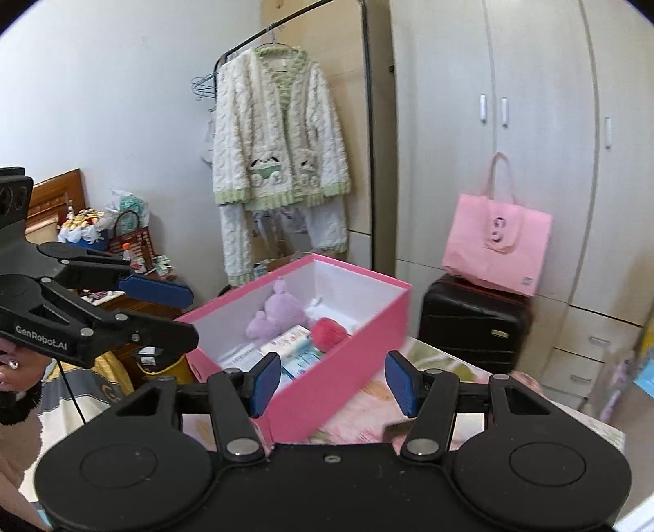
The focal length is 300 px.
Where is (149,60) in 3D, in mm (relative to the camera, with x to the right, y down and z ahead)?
(-896, -1127, 971)

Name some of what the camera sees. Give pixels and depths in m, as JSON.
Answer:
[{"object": "magenta pompom", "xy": [329, 334], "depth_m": 0.427}, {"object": "purple plush", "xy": [278, 313], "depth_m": 0.482}]

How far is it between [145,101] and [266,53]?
0.694m

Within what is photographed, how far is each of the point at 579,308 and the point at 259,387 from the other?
1128 mm

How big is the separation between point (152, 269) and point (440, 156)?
4.087 ft

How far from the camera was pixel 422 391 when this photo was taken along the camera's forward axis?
9.9cm

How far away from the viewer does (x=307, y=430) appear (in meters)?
0.336

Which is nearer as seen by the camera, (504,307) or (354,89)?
(504,307)

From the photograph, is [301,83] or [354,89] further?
[354,89]

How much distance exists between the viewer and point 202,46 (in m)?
1.117

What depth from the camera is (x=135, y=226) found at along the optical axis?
1.191 m

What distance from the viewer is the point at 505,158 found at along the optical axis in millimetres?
787

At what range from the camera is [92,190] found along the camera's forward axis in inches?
41.16

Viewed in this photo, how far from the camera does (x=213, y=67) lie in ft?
3.992

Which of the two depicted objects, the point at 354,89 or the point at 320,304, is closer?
the point at 320,304

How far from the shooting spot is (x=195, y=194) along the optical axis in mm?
1458

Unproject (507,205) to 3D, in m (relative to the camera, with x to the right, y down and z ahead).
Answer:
(0.539, -0.255, 0.794)

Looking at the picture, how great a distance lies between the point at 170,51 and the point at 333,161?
1084 millimetres
